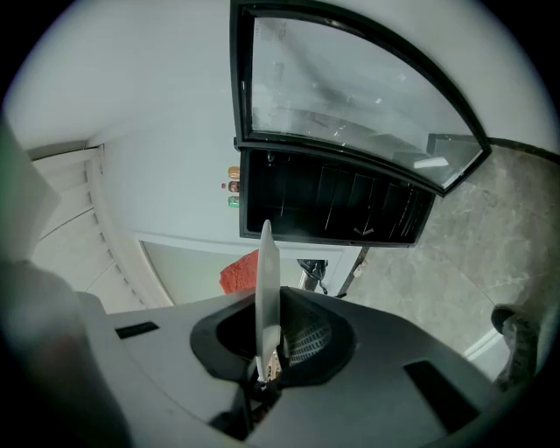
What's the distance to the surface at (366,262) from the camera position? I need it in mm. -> Estimated at 1152 mm.
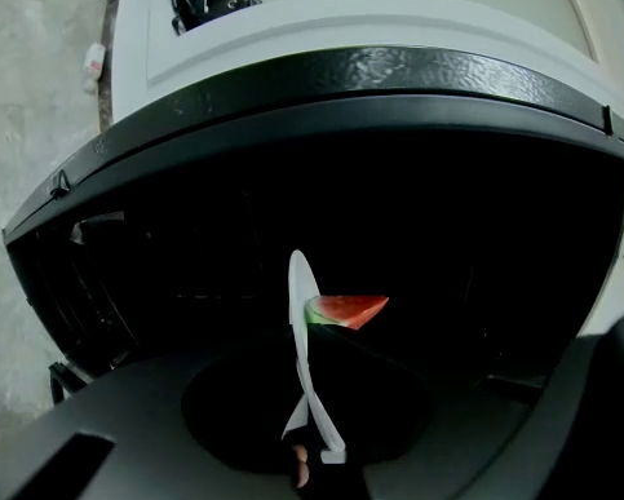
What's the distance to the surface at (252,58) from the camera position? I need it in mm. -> Estimated at 318 mm.
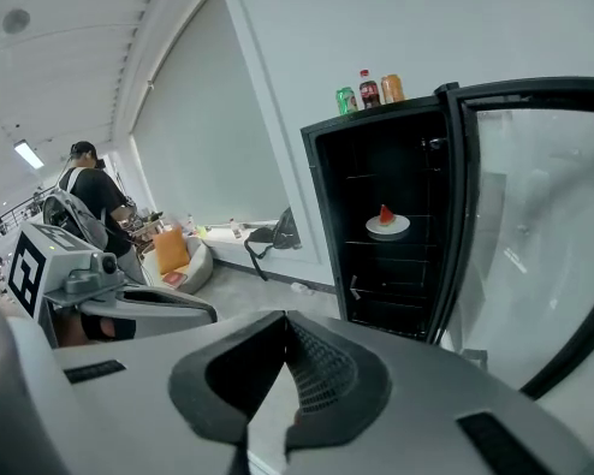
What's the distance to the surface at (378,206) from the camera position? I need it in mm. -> Estimated at 750 mm.
